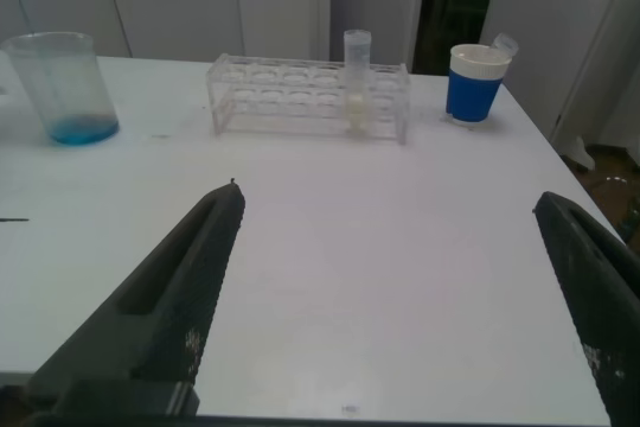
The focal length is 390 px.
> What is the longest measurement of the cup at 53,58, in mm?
Somewhere around 120 millimeters.
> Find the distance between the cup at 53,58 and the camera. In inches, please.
The depth is 15.0 inches.
